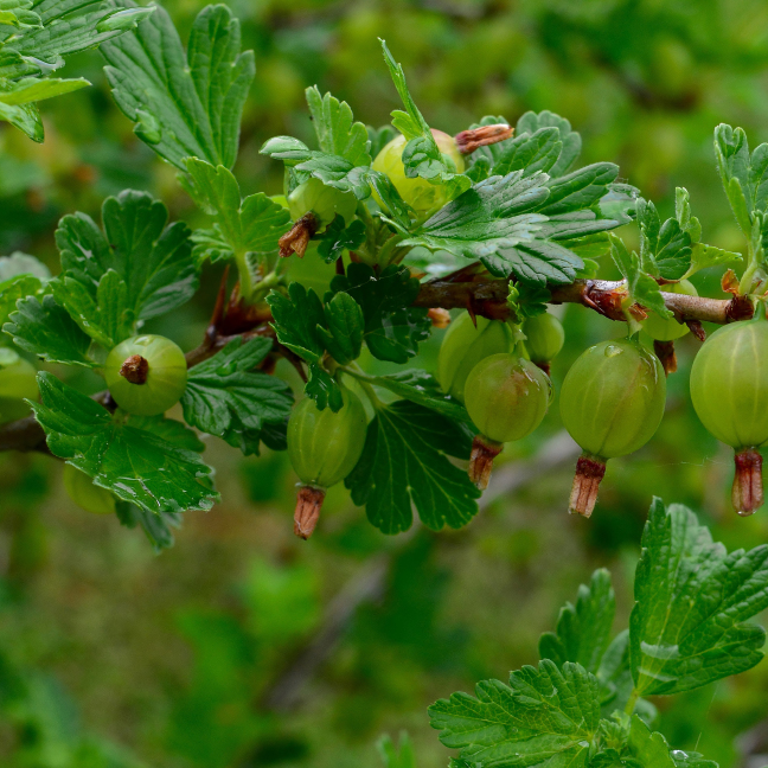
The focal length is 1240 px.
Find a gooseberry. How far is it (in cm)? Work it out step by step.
Location: (750, 397)
Edge pixels: (748, 513), (750, 321)
Size in pixels = √((750 − 748)² + (513 − 321)²) = 192 px
Real size ≈ 2.3 cm
Depth = focal length × real size ÷ size in pixels = 1240 × 2.3 ÷ 192 = 14.9 cm
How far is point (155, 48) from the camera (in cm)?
18.7
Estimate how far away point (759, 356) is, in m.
0.15
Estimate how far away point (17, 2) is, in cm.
15.3
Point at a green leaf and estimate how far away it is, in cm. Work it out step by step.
Location: (697, 605)
Edge pixels: (682, 690), (706, 529)
Size in pixels = √((706 − 682)² + (690 − 529)²) = 163 px
Real size ≈ 2.3 cm
Depth = focal length × real size ÷ size in pixels = 1240 × 2.3 ÷ 163 = 17.5 cm
